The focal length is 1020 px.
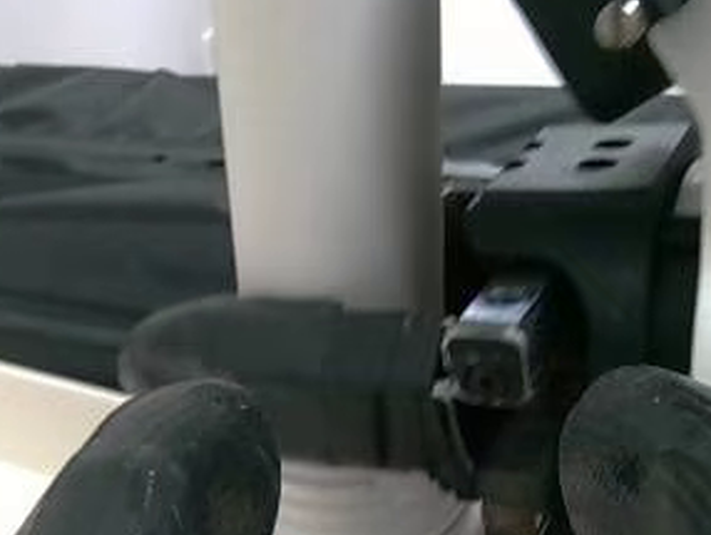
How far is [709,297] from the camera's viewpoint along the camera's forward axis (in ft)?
0.431

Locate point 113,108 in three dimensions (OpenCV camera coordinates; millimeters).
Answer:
(-121, -79, 500)

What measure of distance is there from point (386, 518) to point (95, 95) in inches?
15.33

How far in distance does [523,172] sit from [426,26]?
28 mm

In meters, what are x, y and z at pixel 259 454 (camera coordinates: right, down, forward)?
(-0.010, 0.018, 0.097)

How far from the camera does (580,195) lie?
14.1 cm

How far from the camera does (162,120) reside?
48.8 centimetres

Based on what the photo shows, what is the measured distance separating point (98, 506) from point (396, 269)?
104mm

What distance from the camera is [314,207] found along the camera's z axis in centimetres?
16.3

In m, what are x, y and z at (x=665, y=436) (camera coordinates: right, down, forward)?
(0.025, 0.014, 0.079)

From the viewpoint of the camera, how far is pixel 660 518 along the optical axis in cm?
7.5

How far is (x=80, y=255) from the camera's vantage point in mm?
361

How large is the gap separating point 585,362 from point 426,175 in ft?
0.138

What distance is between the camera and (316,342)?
0.167 m

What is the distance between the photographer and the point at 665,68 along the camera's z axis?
0.444ft

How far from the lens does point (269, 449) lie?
0.102 meters
